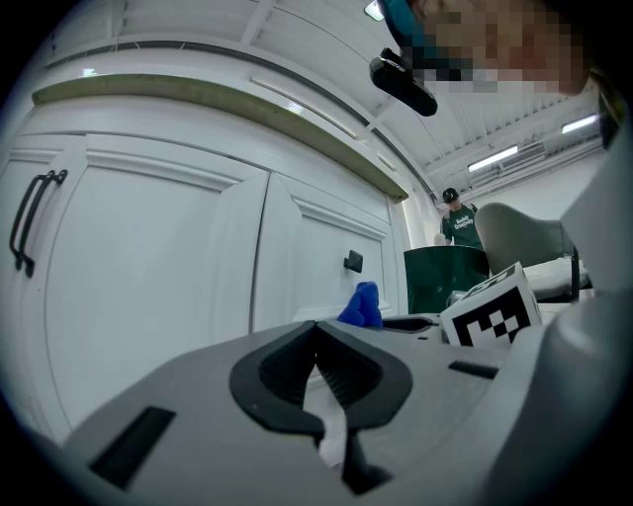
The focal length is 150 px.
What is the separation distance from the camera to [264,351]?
67mm

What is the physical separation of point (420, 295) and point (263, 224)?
3.060 ft

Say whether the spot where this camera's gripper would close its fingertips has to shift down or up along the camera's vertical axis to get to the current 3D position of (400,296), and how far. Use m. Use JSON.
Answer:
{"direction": "down", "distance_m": 0.048}

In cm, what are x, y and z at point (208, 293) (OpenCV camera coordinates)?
(-9.9, 3.8, 11.9)

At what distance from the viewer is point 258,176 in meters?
0.169

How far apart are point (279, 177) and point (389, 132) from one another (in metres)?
2.729

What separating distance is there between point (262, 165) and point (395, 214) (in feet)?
1.130

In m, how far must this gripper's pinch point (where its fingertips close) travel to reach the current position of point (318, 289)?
0.083

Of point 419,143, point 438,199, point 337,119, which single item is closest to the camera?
point 337,119

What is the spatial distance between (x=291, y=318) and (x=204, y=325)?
8.8cm

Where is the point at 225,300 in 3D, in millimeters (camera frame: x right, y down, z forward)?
(-84, 46, 125)

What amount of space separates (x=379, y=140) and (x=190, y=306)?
2966 millimetres

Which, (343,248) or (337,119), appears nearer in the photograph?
(343,248)

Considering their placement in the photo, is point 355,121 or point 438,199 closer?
point 355,121

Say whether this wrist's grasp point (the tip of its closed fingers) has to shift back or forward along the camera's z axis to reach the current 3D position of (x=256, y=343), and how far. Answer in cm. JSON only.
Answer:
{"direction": "back", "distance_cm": 3.5}

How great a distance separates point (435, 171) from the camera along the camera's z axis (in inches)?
97.16

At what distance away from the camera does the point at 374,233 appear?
0.285m

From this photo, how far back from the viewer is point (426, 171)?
2594 mm

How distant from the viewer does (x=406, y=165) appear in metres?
2.476

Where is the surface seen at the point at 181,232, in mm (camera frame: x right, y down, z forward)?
(-130, -19, 117)

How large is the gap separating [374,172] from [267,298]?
32.7 centimetres

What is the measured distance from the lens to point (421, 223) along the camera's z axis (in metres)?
2.592

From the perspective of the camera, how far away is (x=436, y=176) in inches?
105.94

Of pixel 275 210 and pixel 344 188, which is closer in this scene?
pixel 275 210

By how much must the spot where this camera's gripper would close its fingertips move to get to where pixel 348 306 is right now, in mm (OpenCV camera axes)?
(35, 17, 73)

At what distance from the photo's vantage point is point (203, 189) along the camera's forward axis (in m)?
0.134

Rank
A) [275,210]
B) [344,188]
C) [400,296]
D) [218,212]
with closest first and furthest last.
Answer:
[218,212]
[275,210]
[344,188]
[400,296]
